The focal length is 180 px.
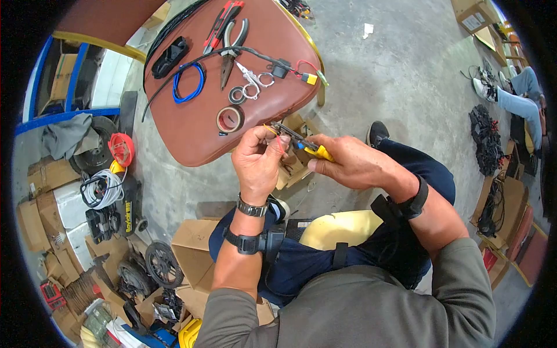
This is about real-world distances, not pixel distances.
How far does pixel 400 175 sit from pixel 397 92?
0.638 m

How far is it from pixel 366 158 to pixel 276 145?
0.133 m

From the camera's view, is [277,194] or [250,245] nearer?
[250,245]

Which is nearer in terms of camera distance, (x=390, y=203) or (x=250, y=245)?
(x=390, y=203)

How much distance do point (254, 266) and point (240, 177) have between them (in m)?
0.180

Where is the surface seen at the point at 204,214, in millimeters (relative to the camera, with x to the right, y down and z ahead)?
(-445, 212, 933)

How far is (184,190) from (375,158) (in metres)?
0.973

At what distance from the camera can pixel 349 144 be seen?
9.46 inches

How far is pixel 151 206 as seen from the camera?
1.015 metres

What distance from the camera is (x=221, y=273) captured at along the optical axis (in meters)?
0.292

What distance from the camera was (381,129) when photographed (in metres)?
0.616

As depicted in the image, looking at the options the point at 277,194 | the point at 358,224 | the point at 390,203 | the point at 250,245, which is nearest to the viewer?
the point at 390,203

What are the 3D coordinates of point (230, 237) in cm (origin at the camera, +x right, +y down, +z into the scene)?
(-9.6, 11.0, 30.4)

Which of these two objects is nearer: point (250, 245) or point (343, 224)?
point (250, 245)

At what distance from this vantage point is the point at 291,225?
0.782m

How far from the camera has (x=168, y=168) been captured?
2.883 ft

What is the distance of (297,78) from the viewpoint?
0.269 metres

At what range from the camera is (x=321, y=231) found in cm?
53.7

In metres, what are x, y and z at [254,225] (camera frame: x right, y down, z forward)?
(-0.050, 0.083, 0.297)

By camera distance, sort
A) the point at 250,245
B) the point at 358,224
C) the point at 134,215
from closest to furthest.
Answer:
the point at 250,245 < the point at 358,224 < the point at 134,215

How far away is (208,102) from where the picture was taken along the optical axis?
304 millimetres

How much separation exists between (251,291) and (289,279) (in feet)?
0.395

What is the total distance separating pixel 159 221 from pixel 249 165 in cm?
119.6
